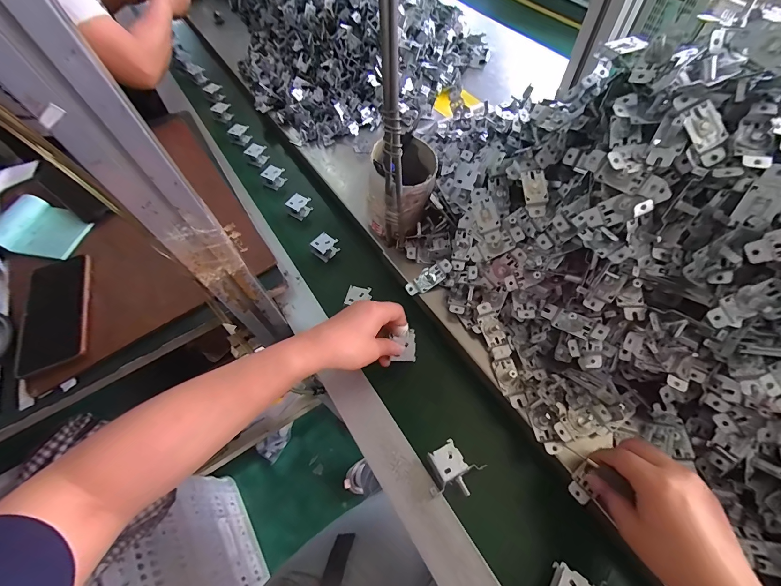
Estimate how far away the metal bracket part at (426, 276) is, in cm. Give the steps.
Edges: (406, 292), (450, 263)
Actual size ≈ 6.7 cm
Size in the image = √((450 − 406)² + (292 − 263)²) = 53 px
Focal length ≈ 340 px
Distance from the camera = focal length × actual size / size in the image = 340 × 6.7 / 53 = 43.0 cm
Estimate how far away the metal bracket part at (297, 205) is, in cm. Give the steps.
Edges: (291, 216), (309, 197)
Actual size ≈ 4.2 cm
Size in the image = √((309 − 291)² + (216 − 197)²) = 26 px
Distance from the camera = focal length × actual size / size in the image = 340 × 4.2 / 26 = 54.9 cm
